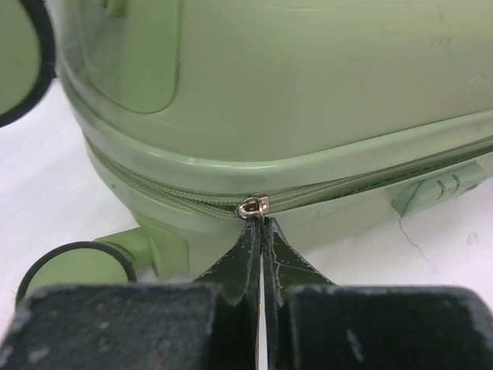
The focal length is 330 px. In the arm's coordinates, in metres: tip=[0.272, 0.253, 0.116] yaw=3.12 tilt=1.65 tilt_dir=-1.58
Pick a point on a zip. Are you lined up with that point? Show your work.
Zip: pixel (223, 206)
Spot straight below the gripper: (262, 223)
Offset right in the image: about -0.019 m
Offset up in the image: about 0.002 m
Image right, in the arm's axes = (cos(yaw), sin(yaw)) = (cos(3.12), sin(3.12)) = (-1.000, 0.022)
Image up, in the arm's axes = (-sin(yaw), cos(yaw)) = (-0.022, -1.000)
Move = offset right * image right + offset up * image up = -0.019 * (-1.000, 0.022) + 0.002 * (-0.022, -1.000) = (0.019, -0.002) m
Target = tip + move = (0.272, 0.253) + (0.019, -0.002) = (0.291, 0.251) m
Length of the move = sqrt(0.019^2 + (-0.002)^2) = 0.019 m
Lined up (within 0.02 m)? 0.019 < 0.02, so yes
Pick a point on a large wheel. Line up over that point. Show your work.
Large wheel: pixel (85, 262)
Spot straight below the gripper: (262, 223)
Offset right in the image: about -0.083 m
Offset up in the image: about -0.004 m
Image right, in the arm's axes = (cos(yaw), sin(yaw)) = (cos(3.12), sin(3.12)) = (-1.000, 0.022)
Image up, in the arm's axes = (-sin(yaw), cos(yaw)) = (-0.022, -1.000)
Move = offset right * image right + offset up * image up = -0.083 * (-1.000, 0.022) + (-0.004) * (-0.022, -1.000) = (0.083, 0.002) m
Target = tip + move = (0.272, 0.253) + (0.083, 0.002) = (0.355, 0.255) m
Length of the move = sqrt(0.083^2 + 0.002^2) = 0.083 m
Lined up before the move (within 0.02 m)? 0.083 >= 0.02, so no
